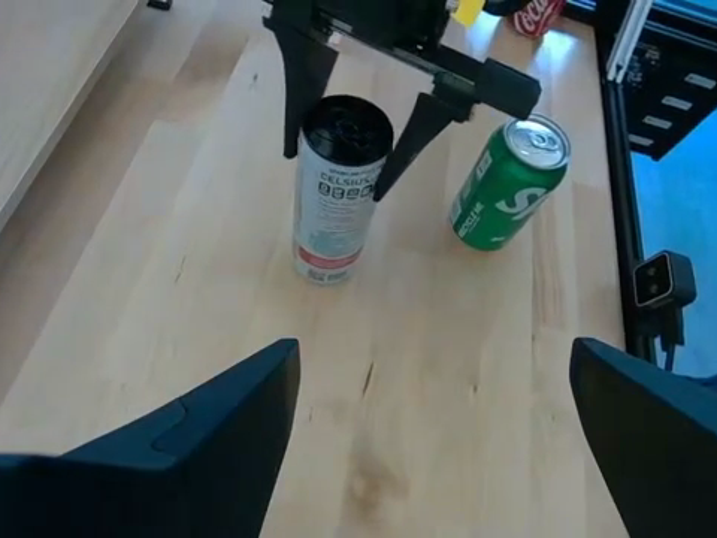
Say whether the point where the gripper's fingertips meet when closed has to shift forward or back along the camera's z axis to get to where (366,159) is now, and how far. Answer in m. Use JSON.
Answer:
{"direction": "forward", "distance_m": 0.172}

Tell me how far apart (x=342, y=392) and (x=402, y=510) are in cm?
9.4

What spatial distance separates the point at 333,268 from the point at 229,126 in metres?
0.193

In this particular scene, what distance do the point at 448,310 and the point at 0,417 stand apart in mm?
333

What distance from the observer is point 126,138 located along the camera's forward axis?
1.454 feet

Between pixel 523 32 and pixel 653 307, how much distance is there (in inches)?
15.77

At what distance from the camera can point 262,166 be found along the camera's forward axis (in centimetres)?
45.4

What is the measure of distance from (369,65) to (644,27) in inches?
16.47

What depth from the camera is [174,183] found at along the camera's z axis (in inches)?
16.93

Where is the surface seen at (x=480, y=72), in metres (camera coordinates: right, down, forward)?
(0.063, -0.102, 0.248)

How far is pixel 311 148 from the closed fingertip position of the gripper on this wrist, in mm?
196

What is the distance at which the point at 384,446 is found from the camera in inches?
14.05

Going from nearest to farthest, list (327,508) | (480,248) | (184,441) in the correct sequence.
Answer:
(184,441), (327,508), (480,248)

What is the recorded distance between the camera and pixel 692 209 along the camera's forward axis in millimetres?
1801

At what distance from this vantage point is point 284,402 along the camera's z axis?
0.309 feet

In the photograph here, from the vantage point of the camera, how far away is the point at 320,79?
302 millimetres

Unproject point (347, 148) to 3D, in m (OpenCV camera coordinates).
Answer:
(-0.006, -0.069, 0.281)

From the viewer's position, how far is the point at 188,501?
2.40 inches

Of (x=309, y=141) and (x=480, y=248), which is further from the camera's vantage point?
(x=480, y=248)

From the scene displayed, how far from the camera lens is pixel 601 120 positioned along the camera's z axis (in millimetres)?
576

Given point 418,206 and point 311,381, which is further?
point 418,206

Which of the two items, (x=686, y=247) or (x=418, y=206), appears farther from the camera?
(x=686, y=247)

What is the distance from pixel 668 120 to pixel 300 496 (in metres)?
0.791

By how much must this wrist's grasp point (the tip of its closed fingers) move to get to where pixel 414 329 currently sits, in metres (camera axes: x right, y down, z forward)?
(0.031, 0.031, 0.295)

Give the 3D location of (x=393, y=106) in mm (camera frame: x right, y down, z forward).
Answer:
(38, -174, 519)

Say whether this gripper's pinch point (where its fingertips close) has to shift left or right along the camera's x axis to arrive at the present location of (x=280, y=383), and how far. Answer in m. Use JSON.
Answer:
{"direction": "left", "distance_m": 0.031}

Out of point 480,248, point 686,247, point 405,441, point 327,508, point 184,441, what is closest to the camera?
point 184,441
